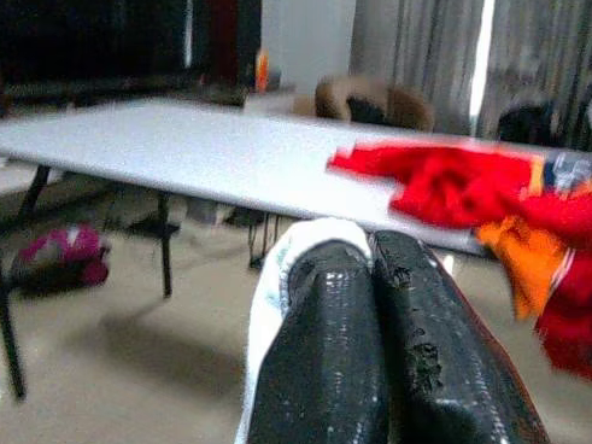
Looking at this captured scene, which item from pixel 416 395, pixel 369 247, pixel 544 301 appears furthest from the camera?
pixel 544 301

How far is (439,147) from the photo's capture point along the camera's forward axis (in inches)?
31.56

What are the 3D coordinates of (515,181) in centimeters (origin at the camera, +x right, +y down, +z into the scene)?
(34.3, -6.3, 73.8)

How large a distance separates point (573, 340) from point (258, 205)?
0.440 m

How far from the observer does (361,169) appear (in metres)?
0.859

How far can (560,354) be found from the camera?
566 mm

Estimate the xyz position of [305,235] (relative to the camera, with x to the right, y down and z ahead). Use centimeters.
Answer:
(0.2, 0.2, 8.9)

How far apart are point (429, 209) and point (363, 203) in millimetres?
106

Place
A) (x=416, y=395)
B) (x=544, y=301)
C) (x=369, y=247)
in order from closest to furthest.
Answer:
(x=416, y=395), (x=369, y=247), (x=544, y=301)

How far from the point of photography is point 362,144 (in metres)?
1.004

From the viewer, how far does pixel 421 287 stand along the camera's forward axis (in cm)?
7.3

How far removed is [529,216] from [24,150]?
0.882m

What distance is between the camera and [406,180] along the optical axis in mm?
816

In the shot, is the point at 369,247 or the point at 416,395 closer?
the point at 416,395

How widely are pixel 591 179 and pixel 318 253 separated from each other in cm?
74.2

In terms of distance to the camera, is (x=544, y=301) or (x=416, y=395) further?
(x=544, y=301)

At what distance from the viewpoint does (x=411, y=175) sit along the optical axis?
0.807 metres

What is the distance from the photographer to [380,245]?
0.291 ft

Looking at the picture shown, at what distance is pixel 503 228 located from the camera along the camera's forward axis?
0.592m

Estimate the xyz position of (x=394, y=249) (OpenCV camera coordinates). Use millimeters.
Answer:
(18, 5, 86)

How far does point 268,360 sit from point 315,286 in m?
0.013
